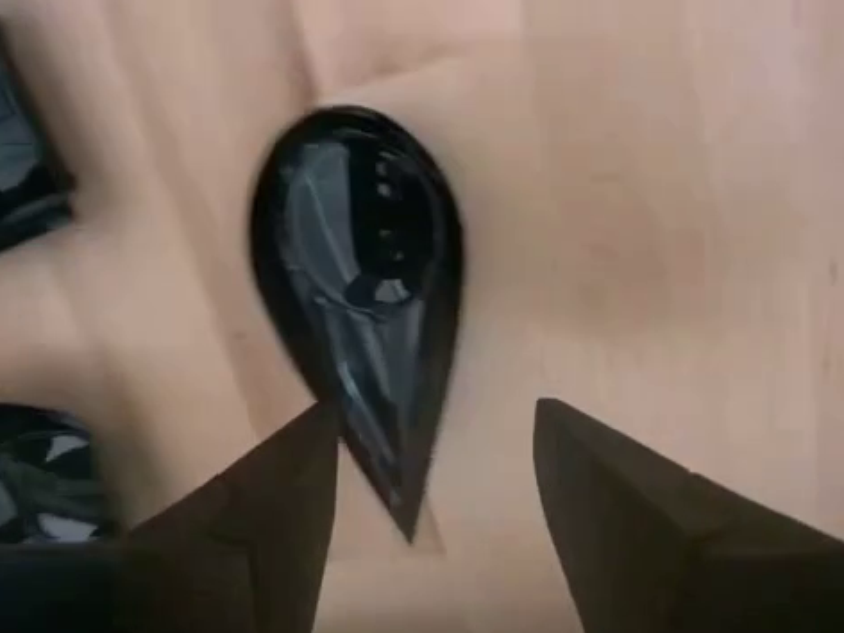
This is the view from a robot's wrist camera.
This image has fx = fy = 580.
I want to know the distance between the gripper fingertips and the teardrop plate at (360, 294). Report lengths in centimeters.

3.5 cm.

